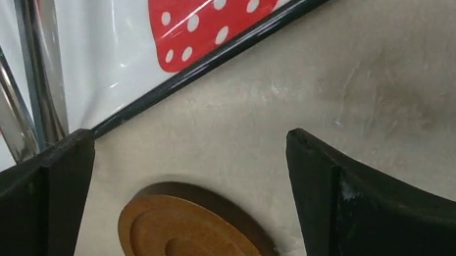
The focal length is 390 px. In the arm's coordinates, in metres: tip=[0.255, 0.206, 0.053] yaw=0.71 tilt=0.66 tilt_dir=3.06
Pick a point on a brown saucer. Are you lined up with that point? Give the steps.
Brown saucer: pixel (196, 248)
Where the gripper would land, going straight down: (232, 96)
Offset right in the picture ≈ -0.018 m
Offset up in the picture ≈ -0.105 m
Picture right, in the arm's axes = (cos(yaw), sin(yaw)) = (cos(0.71), sin(0.71)) = (0.758, 0.652)
Picture up, in the arm's axes = (-sin(yaw), cos(yaw)) = (-0.652, 0.758)
Move = offset right × picture right + offset up × picture up = -0.018 × (0.758, 0.652) + (-0.105) × (-0.652, 0.758) = (0.055, -0.091) m
Target = tip + move = (0.255, 0.206) + (0.055, -0.091) = (0.310, 0.115) m
Distance to move = √(0.055² + (-0.091)²) = 0.106 m
Lined up (within 0.02 m)? 0.106 ≥ 0.02, so no
